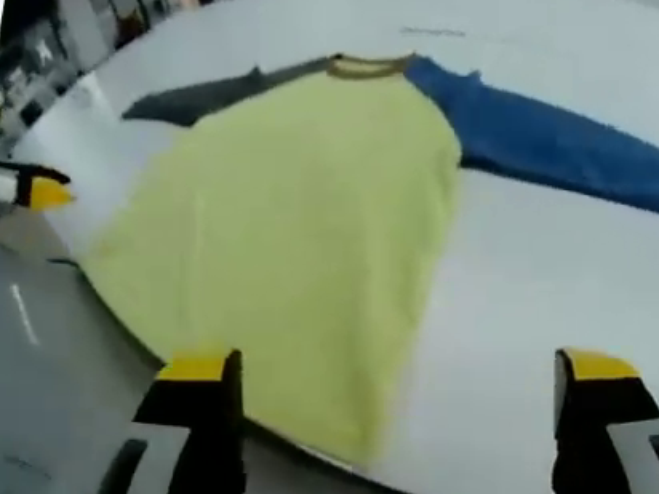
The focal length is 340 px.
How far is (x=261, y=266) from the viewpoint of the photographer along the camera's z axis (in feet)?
0.841

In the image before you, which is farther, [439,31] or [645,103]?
[439,31]

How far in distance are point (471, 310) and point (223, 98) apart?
44.6 cm

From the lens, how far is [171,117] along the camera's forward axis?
477 millimetres

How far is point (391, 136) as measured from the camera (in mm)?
306

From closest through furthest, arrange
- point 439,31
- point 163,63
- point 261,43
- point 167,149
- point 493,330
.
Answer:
point 493,330, point 167,149, point 439,31, point 261,43, point 163,63

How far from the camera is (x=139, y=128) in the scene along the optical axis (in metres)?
0.504

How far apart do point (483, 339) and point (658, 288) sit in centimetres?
13.8

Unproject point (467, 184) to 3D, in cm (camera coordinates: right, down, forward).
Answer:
(11.1, -5.0, 25.5)

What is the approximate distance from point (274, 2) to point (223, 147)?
84.3 cm

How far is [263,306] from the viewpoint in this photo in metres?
0.235

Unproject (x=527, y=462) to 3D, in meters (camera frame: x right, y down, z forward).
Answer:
(0.095, 0.121, 0.132)

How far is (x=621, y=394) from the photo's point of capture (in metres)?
0.060

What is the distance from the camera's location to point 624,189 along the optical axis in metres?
0.201

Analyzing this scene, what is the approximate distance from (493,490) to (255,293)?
0.653 ft

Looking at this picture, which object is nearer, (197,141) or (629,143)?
(629,143)

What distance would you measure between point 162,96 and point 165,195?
1.114ft

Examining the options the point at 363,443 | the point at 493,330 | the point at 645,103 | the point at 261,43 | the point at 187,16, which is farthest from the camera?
the point at 187,16

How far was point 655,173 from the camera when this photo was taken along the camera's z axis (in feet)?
0.647

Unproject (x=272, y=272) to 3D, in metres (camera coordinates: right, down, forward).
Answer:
(-0.042, 0.019, 0.250)

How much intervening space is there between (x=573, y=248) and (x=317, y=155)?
23.9 centimetres

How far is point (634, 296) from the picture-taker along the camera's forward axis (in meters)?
0.158

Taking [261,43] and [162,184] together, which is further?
[261,43]
